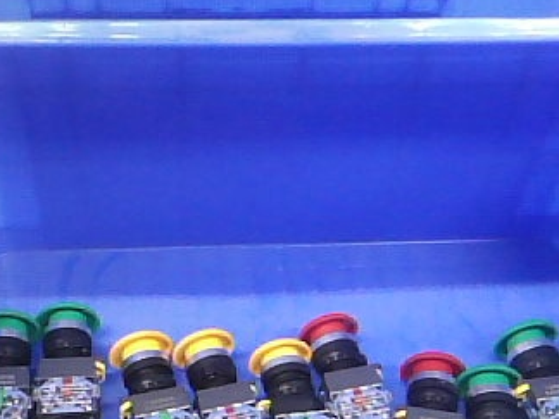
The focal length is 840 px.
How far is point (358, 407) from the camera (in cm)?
47.2
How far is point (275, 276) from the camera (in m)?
0.571
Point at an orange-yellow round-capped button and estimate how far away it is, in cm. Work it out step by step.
Pixel: (145, 340)
Edges: (109, 354), (170, 339)
Size in the image = √((170 − 109)² + (354 − 339)²) = 63 px
True size ≈ 3.6 cm
Depth = focal length × true size ÷ size in the image = 840 × 3.6 ÷ 63 = 48.0 cm
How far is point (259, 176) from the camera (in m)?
0.544
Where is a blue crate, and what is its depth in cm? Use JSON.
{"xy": [444, 188], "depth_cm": 56.4}
